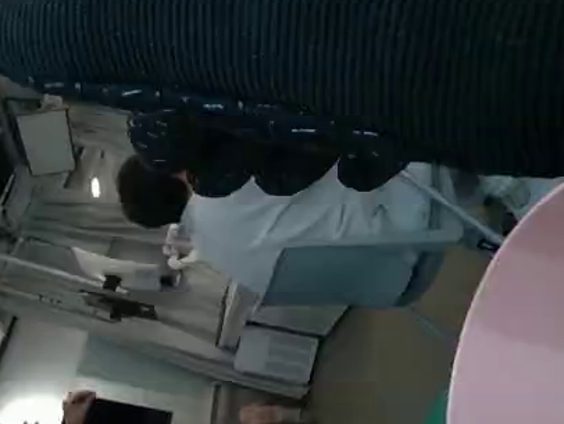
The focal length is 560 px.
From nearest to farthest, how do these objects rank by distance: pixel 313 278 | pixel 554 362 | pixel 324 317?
pixel 554 362 → pixel 313 278 → pixel 324 317

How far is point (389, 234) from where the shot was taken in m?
1.318

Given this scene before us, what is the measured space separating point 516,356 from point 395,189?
1.097 m

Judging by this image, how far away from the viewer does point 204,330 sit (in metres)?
4.102

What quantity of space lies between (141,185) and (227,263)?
301 millimetres

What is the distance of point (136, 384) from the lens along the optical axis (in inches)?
157.38

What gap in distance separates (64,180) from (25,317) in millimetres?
1343

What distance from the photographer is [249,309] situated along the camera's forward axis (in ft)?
12.379

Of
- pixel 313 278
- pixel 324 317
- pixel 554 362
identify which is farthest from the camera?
pixel 324 317

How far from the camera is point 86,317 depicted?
156.36 inches

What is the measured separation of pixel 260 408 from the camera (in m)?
3.921

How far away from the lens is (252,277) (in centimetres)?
135.5

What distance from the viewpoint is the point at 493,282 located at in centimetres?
29.7

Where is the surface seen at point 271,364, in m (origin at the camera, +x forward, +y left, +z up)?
(3.837, 0.076, -1.062)

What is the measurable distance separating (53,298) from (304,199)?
3268mm

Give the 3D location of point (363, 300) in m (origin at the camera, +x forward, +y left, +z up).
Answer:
(1.466, -0.207, -0.231)

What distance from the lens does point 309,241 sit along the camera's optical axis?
50.48 inches

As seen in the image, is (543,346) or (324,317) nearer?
(543,346)

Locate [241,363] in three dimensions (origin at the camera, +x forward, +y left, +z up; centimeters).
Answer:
(382.0, 28.7, -105.3)

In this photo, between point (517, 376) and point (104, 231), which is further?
point (104, 231)

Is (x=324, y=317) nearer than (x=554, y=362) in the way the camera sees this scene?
No

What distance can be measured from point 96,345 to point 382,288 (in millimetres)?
3251

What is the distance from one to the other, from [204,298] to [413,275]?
3.029 meters
